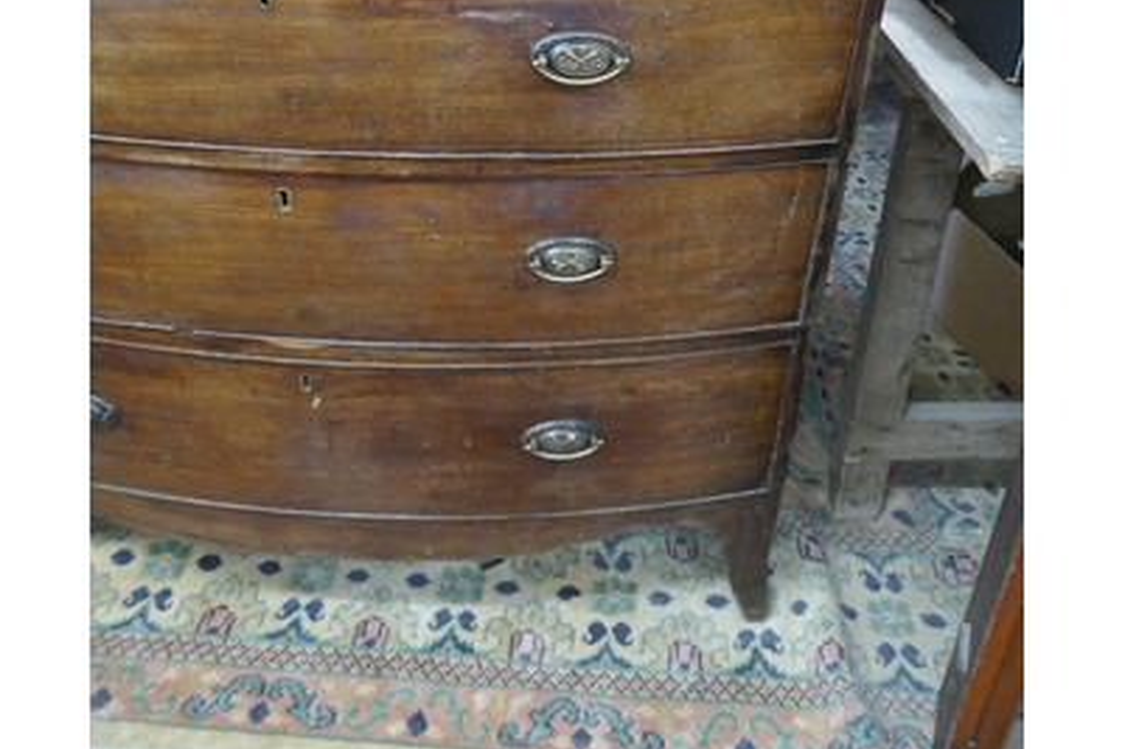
Which is nearer to us in this shot, the wooden drawer front located at (467, 54) or the patterned floral rug located at (579, 638)?
[A] the wooden drawer front
[B] the patterned floral rug
Answer:
[A]
Depth-wise, which is further back, the spot at pixel (677, 587) or the dark wooden furniture located at (478, 82)?
[A] the spot at pixel (677, 587)
[B] the dark wooden furniture located at (478, 82)
Answer:
[A]
So how far away from us is the spot at pixel (542, 354) in this picture?
[A] 1.28 m
[B] 2.19 m
Answer:
[A]
